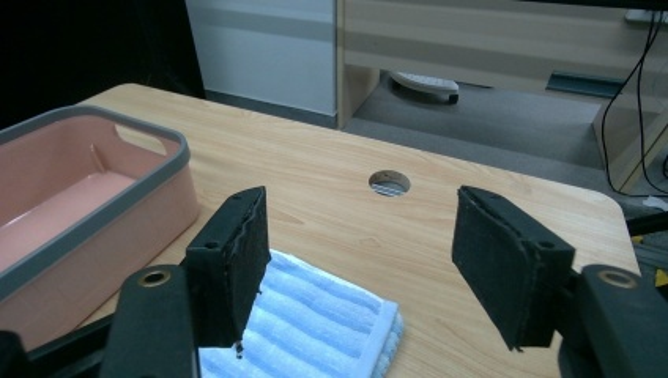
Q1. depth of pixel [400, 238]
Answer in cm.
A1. It's roughly 34.5 centimetres from the lens.

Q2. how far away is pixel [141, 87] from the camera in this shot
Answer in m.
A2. Its depth is about 0.628 metres.

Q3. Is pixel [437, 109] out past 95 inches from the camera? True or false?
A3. false

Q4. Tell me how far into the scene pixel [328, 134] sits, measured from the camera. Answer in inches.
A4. 19.6 inches or so.

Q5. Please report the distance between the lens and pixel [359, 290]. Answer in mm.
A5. About 275 millimetres from the camera.

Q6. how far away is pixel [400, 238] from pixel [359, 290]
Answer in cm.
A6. They're about 9.0 centimetres apart.

